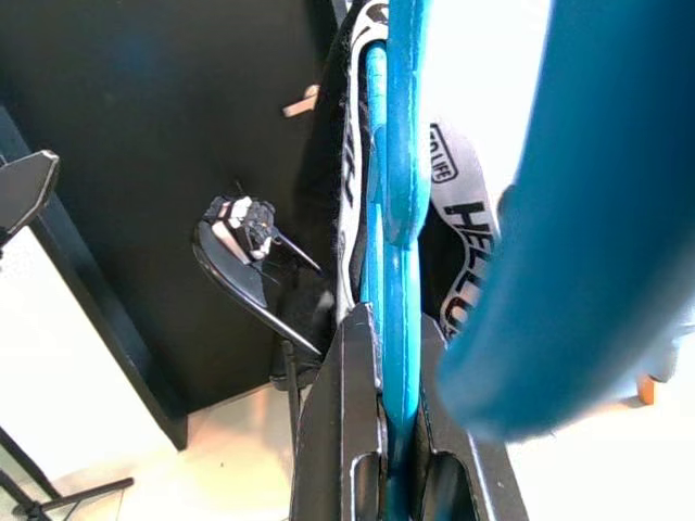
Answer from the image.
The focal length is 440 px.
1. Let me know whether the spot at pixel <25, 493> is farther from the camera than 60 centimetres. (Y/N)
Y
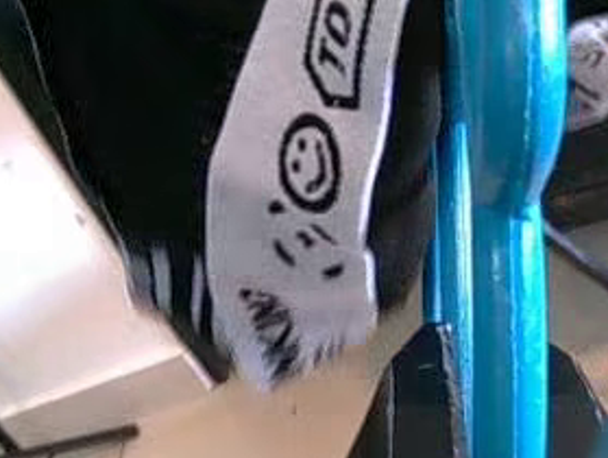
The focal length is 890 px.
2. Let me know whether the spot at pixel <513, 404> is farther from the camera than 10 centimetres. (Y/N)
N
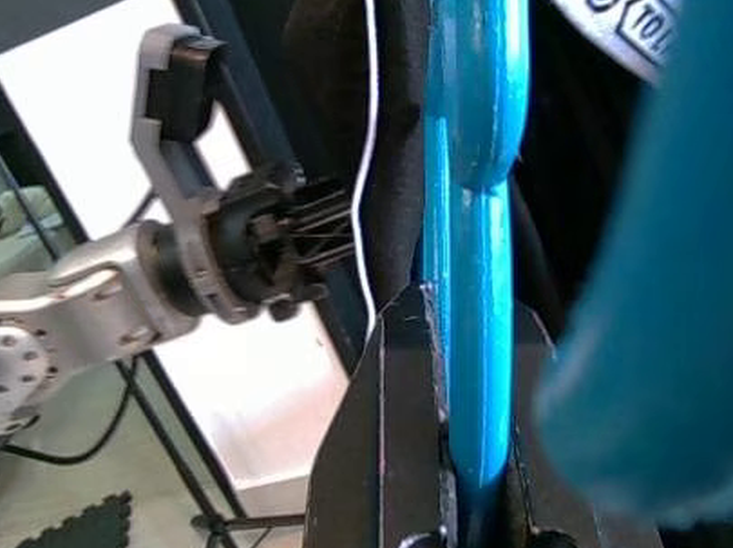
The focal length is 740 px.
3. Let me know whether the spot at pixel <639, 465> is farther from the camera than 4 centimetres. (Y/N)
Y
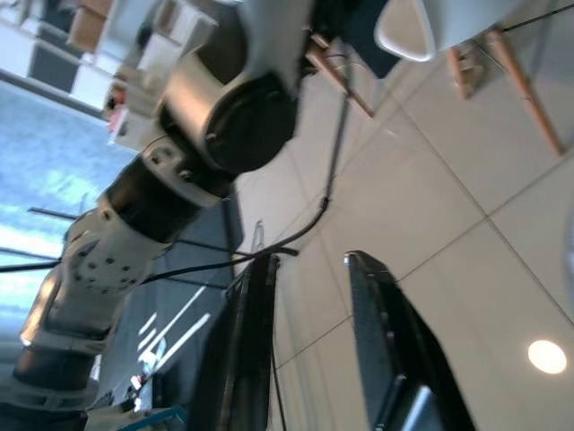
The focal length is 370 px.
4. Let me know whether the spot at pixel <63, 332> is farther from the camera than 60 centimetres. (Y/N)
N
